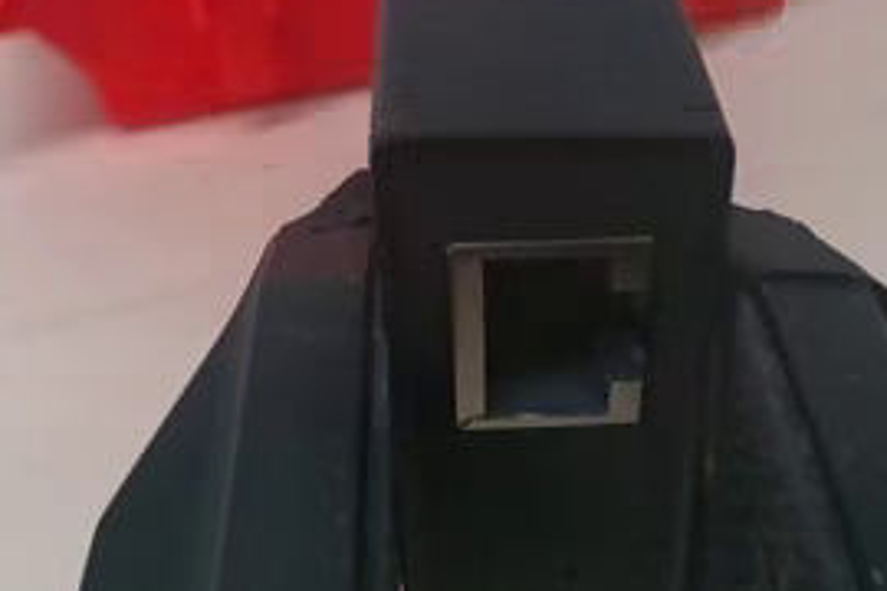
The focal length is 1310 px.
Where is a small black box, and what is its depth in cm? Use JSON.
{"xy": [546, 129], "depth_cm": 7.0}
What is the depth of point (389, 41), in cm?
8.0
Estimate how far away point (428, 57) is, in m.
0.08
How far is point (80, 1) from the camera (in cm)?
27.5
